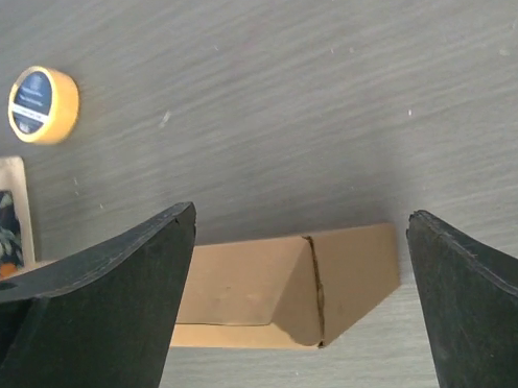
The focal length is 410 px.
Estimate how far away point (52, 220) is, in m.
0.602
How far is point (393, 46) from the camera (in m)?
0.399
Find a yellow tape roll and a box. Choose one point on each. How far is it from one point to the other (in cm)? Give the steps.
Yellow tape roll: pixel (45, 94), depth ≈ 56.7 cm
Box: pixel (292, 292), depth ≈ 20.3 cm
Gap across the image ≈ 39.6 cm
Depth gap = 56.7 - 20.3 = 36.4 cm
Straight-line distance = sqrt(gap across the image^2 + depth gap^2) = sqrt(39.6^2 + 36.4^2) = 53.8 cm
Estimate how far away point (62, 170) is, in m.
0.601
